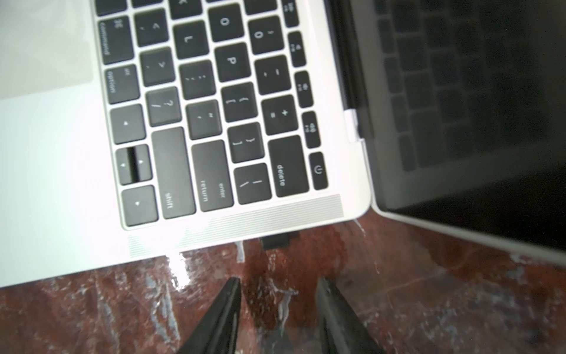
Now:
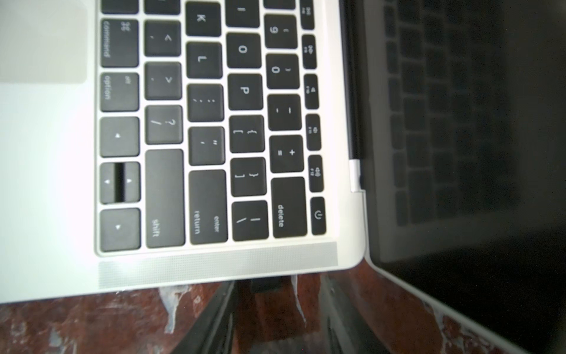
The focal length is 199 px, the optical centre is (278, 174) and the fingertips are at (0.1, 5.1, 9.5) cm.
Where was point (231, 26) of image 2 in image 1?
[211, 1]
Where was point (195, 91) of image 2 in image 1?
[186, 71]
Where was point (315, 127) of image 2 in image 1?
[304, 84]
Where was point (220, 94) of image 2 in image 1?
[209, 69]
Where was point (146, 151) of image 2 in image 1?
[151, 133]
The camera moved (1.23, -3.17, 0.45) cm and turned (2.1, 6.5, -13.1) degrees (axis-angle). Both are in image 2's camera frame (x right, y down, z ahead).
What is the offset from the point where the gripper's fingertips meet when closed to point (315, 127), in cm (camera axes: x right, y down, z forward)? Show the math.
In image 1: (304, 84)
Lens distortion: small, but non-square pixels can throw off triangulation
Depth by eye ≈ 9.7 cm
Right of the camera ≈ 1.8 cm
Down from the camera ≈ -2.1 cm
Offset = (right, down, depth) - fingertips = (1.8, -2.1, 9.7) - (0.1, 5.1, 9.5) = (1.7, -7.2, 0.2) cm
Would closing now pinch that exact spot? no
